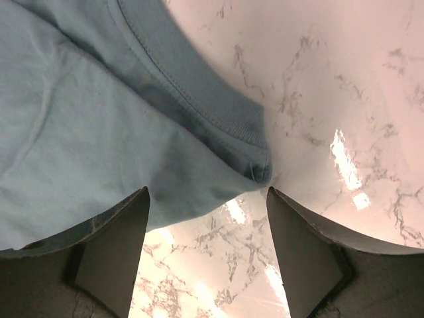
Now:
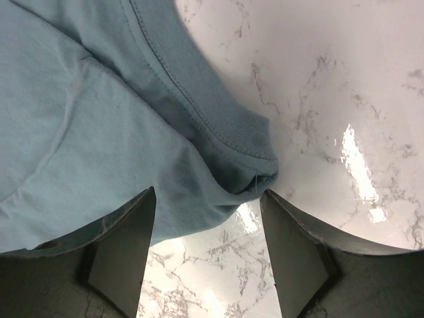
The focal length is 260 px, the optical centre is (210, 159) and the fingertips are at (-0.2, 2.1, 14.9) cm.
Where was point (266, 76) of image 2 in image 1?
[250, 58]
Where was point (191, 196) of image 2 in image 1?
[180, 184]
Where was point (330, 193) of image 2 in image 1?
[315, 175]
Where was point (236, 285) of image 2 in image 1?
[225, 271]
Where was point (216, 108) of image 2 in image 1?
[207, 93]
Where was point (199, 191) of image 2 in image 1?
[188, 178]
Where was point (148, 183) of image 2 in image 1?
[134, 173]
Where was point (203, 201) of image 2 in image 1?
[192, 189]
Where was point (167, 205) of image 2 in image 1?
[154, 193]
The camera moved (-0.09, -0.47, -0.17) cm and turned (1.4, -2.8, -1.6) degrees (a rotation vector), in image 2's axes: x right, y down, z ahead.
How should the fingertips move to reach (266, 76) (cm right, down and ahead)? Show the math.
Match in image 1: (250, 58)
Lens distortion: small
With the camera's turn undone = (250, 58) rotated by (-1.4, 2.8, 1.6) degrees = (265, 66)
Parallax in y = 66 − 76 = -10 px
Pixels from centre = 66 − 159 = -93 px
Depth = (focal length × move down − pixels from centre × move ahead) / parallax = (260 × (-0.47) − (-93) × (-0.17)) / (-10) = (-122.2 − 15.81) / (-10) = -138.01 / (-10) = 13.8 cm
Right of the camera = (x − centre x) × depth / focal length = (266 − 210) × 13.8 / 260 = 3.0 cm
Down from the camera = (y − centre y) × depth / focal length = (76 − 159) × 13.8 / 260 = -4.4 cm
Offset = (right, down, depth) − fingertips = (3.0, -4.4, 13.8) − (-0.2, 2.1, 14.9) = (3.2, -6.5, -1.1) cm
If I closed now, would that point be between the fingertips? no
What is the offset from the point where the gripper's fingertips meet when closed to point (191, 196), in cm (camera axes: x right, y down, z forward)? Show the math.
Match in image 1: (180, 184)
Lens distortion: small
With the camera's turn undone = (180, 184) rotated by (-1.4, 2.8, 1.6) degrees = (192, 190)
Parallax in y = 190 − 196 = -6 px, too small to triangulate
Depth ≈ 15.7 cm
Right of the camera = (x − centre x) × depth / focal length = (191 − 210) × 15.7 / 260 = -1.1 cm
Down from the camera = (y − centre y) × depth / focal length = (196 − 159) × 15.7 / 260 = 2.2 cm
Offset = (right, down, depth) − fingertips = (-1.1, 2.2, 15.7) − (-0.2, 2.1, 14.9) = (-0.9, 0.1, 0.8) cm
If I closed now, would that point be between the fingertips? yes
